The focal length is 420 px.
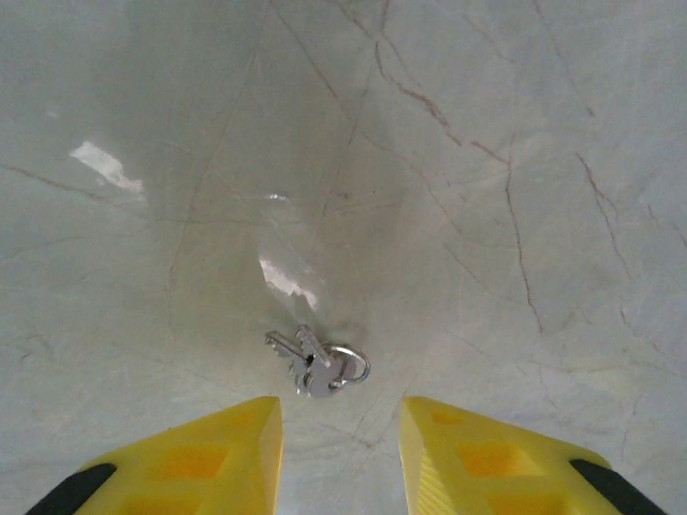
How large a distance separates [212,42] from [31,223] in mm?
45

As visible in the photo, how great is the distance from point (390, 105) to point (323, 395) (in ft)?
0.27

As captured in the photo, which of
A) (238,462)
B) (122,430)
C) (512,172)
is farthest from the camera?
(122,430)

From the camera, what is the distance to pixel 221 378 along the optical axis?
4.24 inches

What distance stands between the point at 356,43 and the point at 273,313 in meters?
0.06

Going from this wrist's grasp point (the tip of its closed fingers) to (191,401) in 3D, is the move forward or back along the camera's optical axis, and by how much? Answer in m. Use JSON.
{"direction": "forward", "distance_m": 0.018}

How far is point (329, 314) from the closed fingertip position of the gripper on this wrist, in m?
0.02

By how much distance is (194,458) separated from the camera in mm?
72

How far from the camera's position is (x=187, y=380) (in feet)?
0.35

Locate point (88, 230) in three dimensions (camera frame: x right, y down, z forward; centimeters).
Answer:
(-4.5, -0.5, 7.6)

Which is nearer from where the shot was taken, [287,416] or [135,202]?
[135,202]

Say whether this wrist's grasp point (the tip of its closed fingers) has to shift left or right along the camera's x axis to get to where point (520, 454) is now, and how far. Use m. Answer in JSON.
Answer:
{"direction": "right", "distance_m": 0.029}

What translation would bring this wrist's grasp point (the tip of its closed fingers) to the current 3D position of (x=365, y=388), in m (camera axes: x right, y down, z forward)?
(0.007, 0.003, 0.029)

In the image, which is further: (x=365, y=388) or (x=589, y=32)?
(x=365, y=388)

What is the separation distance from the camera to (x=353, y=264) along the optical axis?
9.3cm

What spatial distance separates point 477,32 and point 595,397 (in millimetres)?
140

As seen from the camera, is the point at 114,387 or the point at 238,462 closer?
the point at 238,462

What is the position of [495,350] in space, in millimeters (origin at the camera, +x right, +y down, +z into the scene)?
(46, 27, 122)

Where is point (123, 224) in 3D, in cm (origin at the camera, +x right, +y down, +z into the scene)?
(-3.9, -0.6, 7.7)

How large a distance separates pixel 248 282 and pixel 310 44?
0.05m

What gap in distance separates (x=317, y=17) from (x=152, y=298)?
0.06 m

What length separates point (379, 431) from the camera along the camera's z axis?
138 millimetres

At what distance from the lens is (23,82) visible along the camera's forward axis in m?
0.06

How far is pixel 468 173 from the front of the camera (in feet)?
0.28

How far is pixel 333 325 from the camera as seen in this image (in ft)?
0.34

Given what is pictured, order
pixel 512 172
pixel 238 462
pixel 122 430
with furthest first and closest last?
pixel 122 430 > pixel 512 172 > pixel 238 462

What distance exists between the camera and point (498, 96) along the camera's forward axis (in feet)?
0.25
